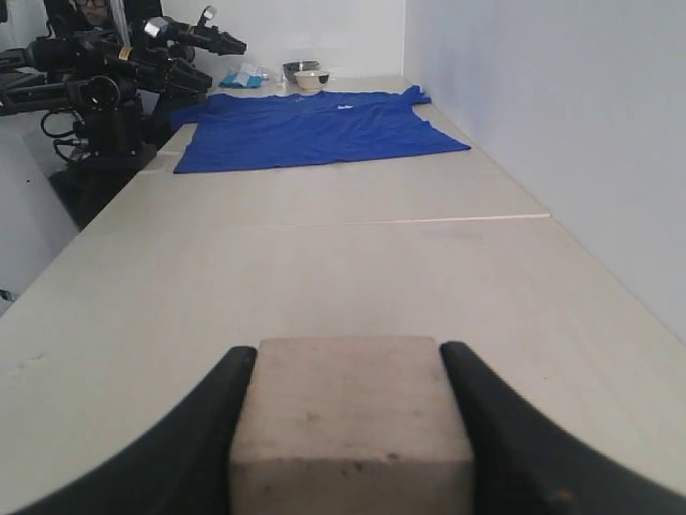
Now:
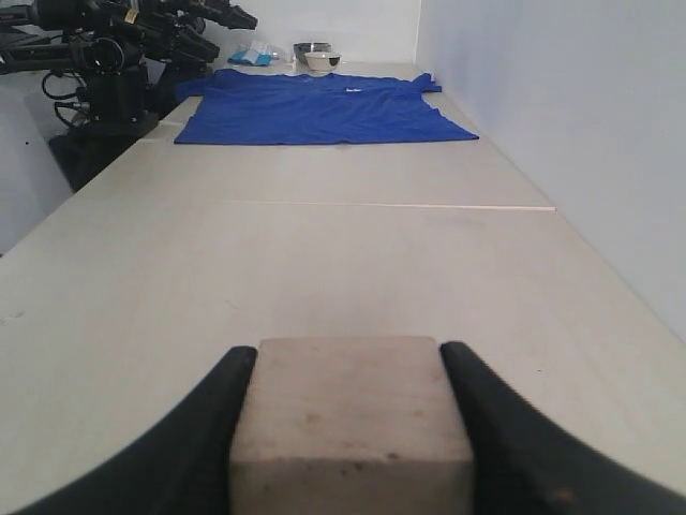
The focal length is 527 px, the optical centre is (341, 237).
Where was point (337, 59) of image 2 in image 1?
[326, 77]
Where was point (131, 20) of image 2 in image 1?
[124, 57]
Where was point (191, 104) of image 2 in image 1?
[187, 132]
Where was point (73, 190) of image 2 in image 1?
[78, 226]
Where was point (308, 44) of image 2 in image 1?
[297, 63]
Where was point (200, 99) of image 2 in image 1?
[195, 126]
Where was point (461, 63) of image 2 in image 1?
[448, 75]
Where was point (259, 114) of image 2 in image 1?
[254, 137]
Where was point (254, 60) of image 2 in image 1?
[245, 83]
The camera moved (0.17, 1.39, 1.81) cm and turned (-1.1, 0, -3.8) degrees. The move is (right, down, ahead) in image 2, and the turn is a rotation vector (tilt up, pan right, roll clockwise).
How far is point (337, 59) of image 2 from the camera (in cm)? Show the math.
Same point in image 1: (326, 77)
Lens distortion: small
Without the rotation = (326, 77) rotated by (1.1, 0, 3.8) degrees = (337, 65)
Parallax in y = 65 − 59 = 6 px, too small to triangulate
Depth by eye ≈ 183.1 cm
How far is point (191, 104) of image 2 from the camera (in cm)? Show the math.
Same point in image 1: (187, 132)
Lens distortion: small
Without the rotation = (187, 132) rotated by (1.1, 0, 3.8) degrees = (194, 111)
Parallax in y = 111 − 104 = 7 px, too small to triangulate
Depth by eye ≈ 130.5 cm
